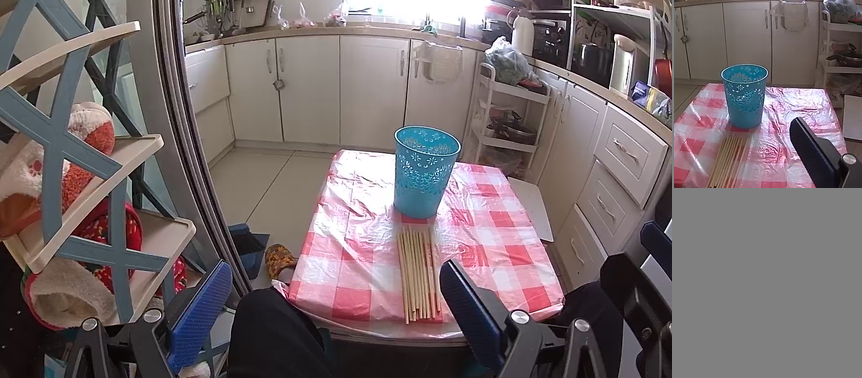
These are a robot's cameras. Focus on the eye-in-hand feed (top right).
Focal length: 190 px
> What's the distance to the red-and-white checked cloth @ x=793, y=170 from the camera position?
The camera is 41.6 cm from the red-and-white checked cloth @ x=793, y=170.
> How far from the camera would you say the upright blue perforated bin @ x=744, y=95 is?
Approximately 48.4 cm.
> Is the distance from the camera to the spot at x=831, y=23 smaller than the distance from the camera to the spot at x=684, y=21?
yes
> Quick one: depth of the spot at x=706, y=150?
About 45.6 cm.
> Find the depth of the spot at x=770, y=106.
66.1 cm.
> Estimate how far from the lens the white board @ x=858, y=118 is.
Around 85.7 cm.
